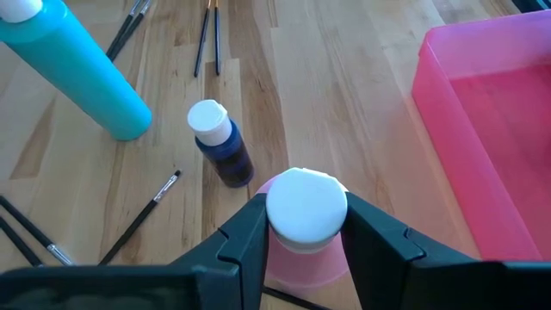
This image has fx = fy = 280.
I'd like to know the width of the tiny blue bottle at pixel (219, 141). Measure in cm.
Approximately 3.1 cm.
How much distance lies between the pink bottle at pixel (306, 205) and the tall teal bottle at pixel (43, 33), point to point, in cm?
Approximately 22.8 cm.
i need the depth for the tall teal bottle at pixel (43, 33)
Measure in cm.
Approximately 19.4 cm.
